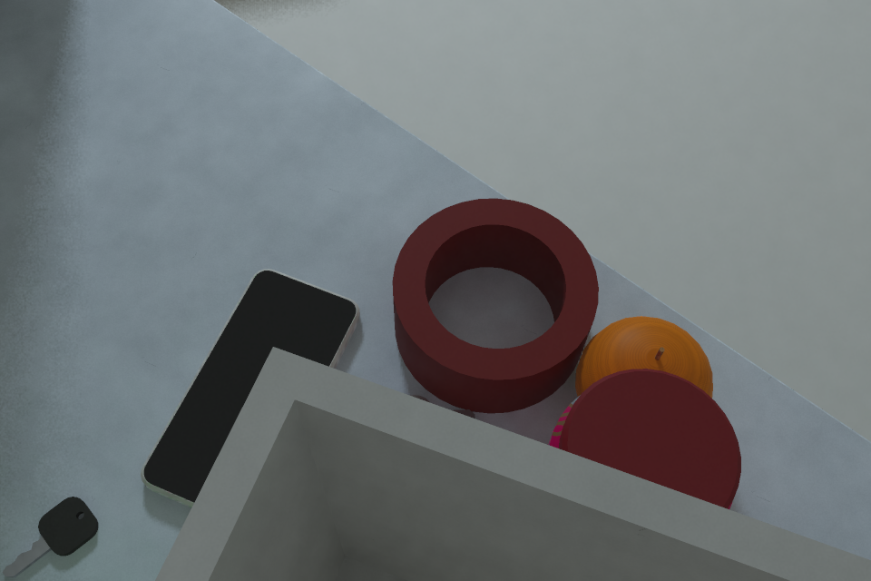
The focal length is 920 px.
the roll of tape how wide
I need it in cm. Answer in JSON.

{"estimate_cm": 10.8}

